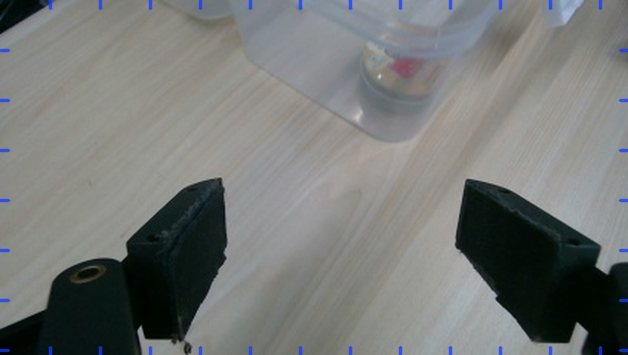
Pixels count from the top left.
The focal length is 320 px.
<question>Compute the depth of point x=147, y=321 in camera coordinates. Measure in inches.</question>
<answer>2.7 in</answer>
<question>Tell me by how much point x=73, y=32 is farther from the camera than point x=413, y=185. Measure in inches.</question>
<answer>3.0 in</answer>
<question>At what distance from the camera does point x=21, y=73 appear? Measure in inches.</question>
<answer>11.2 in</answer>
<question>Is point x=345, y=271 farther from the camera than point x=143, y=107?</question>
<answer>no</answer>
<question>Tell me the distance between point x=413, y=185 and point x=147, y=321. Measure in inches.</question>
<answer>7.6 in</answer>
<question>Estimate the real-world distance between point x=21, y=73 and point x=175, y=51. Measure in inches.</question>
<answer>5.4 in</answer>
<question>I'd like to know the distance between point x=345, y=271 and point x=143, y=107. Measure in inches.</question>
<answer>8.2 in</answer>
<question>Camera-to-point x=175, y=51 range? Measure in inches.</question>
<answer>11.4 in</answer>
